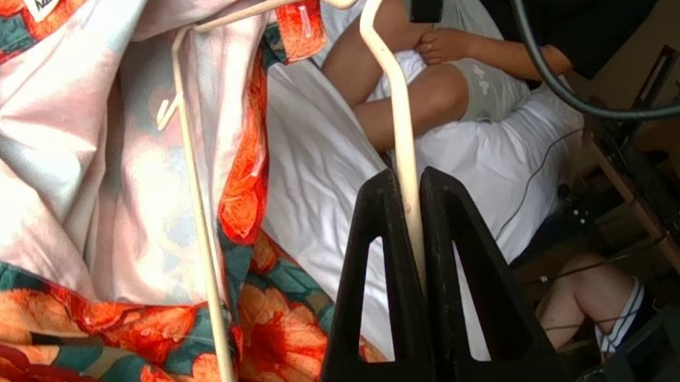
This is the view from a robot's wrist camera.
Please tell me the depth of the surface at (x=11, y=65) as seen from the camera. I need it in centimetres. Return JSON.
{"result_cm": 29.4}
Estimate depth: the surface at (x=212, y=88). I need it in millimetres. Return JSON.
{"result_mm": 327}
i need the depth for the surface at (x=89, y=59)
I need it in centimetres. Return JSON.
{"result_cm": 28.3}
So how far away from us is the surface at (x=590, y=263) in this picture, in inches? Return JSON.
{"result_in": 58.9}
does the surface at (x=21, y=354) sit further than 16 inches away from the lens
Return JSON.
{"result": false}
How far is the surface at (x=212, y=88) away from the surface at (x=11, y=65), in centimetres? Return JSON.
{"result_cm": 9.9}
